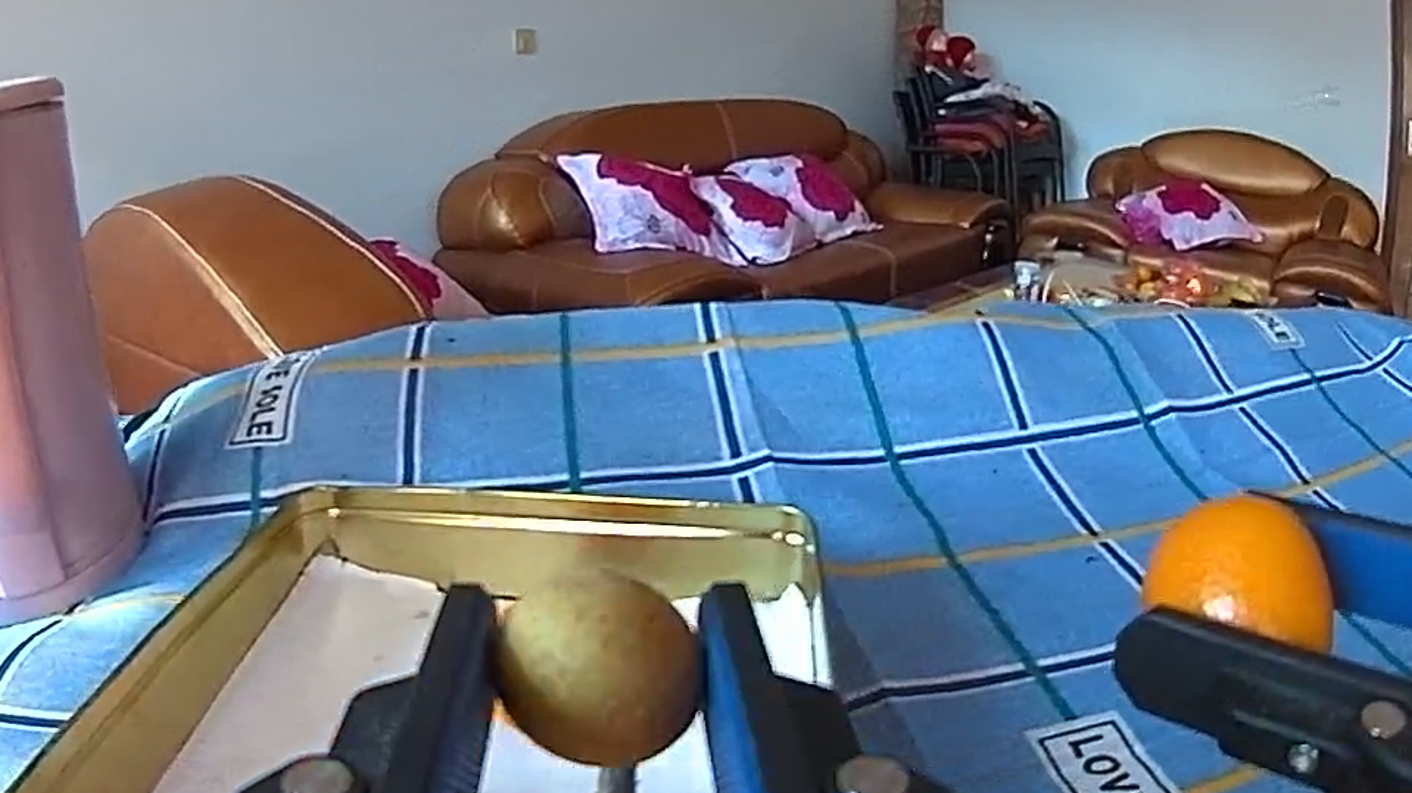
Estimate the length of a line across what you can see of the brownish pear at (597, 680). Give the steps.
Real size ≈ 2.6 cm
Endpoints: (597, 565), (597, 767)
Size in the image = 767 - 565 = 202 px
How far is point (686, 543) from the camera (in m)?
0.319
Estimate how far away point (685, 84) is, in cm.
338.7
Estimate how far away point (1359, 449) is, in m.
0.381
